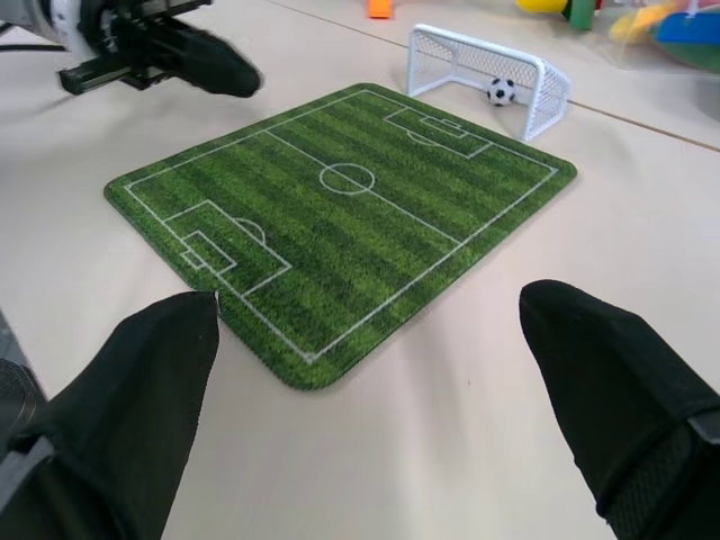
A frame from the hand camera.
Input: Say the depth of point [615, 42]. Tell me briefly.
Output: Along the camera's viewing axis, point [615, 42] is 45.9 cm out.
Input: Which is the more distant of point [196, 34] and point [596, 259]? Tell me briefly.
Output: For point [196, 34] versus point [596, 259], the deeper object is point [196, 34].
Input: Checking: how far is point [596, 259] from point [651, 78]? Tell me briefly.
Output: The actual distance between point [596, 259] and point [651, 78] is close to 28.4 cm.
